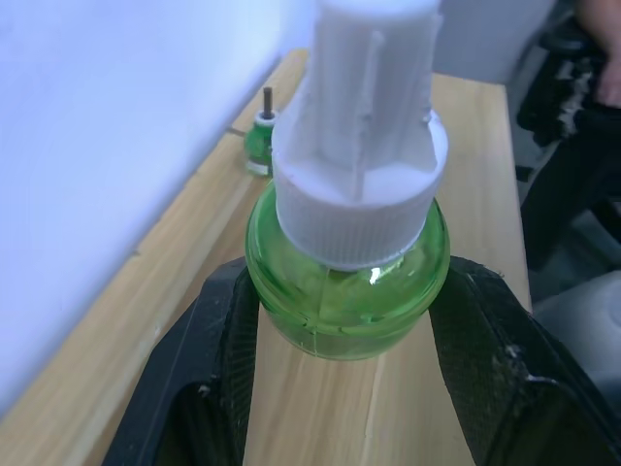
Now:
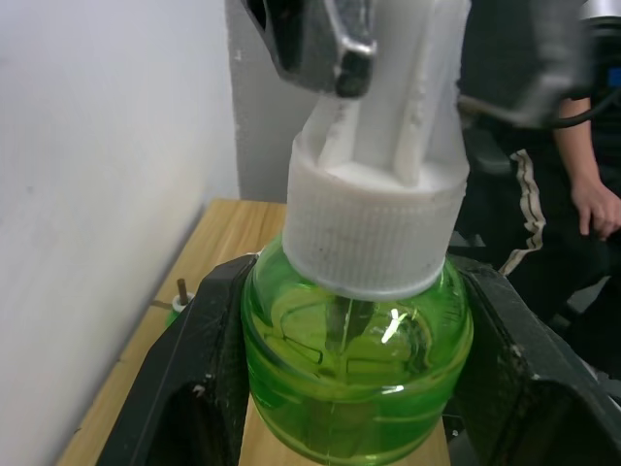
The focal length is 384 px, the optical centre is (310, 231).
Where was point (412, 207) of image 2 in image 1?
moved
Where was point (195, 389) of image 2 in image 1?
on the gripper
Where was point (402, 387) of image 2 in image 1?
moved
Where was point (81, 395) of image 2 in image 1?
[161, 194]
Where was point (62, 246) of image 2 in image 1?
[149, 18]
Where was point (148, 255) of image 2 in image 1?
[228, 78]
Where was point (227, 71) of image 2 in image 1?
out of view
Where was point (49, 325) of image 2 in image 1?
[135, 103]
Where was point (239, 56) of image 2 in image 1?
out of view
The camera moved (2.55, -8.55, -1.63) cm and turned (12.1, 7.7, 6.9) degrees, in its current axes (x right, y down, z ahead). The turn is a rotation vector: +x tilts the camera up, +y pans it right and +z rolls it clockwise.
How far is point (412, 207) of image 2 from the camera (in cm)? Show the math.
In image 1: it moved, so can't triangulate
Estimated depth ≈ 5.4 cm
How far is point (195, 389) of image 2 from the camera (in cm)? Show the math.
In image 1: it moves with the camera, so can't triangulate
Estimated depth ≈ 5.6 cm
